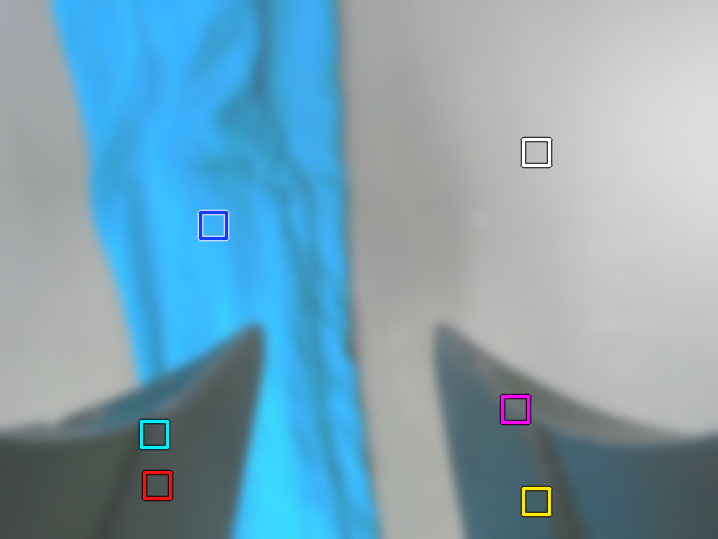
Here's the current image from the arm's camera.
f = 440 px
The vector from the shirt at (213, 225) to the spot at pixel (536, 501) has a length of 206 millimetres.
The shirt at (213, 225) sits 234 millimetres from the camera.
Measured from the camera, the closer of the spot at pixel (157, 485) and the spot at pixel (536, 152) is the spot at pixel (157, 485).
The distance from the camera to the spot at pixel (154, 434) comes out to 67 millimetres.
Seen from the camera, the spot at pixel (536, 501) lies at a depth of 67 millimetres.
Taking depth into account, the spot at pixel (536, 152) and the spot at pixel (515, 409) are 157 millimetres apart.
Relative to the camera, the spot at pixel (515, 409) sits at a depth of 79 millimetres.
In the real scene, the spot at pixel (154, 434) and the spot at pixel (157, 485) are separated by 9 millimetres, point to point.
